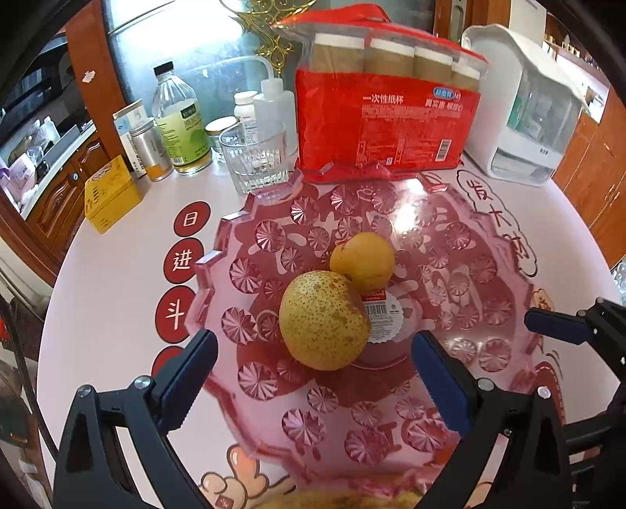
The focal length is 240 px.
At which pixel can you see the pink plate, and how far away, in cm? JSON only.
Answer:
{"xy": [243, 251], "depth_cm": 18.6}

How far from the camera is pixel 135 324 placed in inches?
7.95

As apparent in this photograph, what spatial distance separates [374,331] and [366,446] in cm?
10.1

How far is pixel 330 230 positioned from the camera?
23.3 cm

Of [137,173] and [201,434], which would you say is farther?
[137,173]

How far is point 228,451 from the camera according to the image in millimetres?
143

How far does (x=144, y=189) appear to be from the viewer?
0.33 meters

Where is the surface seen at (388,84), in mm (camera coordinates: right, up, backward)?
(83, 196, -197)

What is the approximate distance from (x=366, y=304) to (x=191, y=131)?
33.1 cm

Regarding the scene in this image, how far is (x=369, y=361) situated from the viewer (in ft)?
0.60

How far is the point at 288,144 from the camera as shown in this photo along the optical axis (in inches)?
11.11

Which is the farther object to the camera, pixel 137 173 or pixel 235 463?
pixel 137 173

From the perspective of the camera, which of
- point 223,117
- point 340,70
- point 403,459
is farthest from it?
point 223,117

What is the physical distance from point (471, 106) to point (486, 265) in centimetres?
23.9

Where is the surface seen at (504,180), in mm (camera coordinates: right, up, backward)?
(373, 163, -331)

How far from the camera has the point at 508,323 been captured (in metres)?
0.14

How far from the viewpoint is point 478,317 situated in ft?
0.56

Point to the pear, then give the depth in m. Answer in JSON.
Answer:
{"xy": [324, 320], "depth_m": 0.140}

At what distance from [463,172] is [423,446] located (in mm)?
401
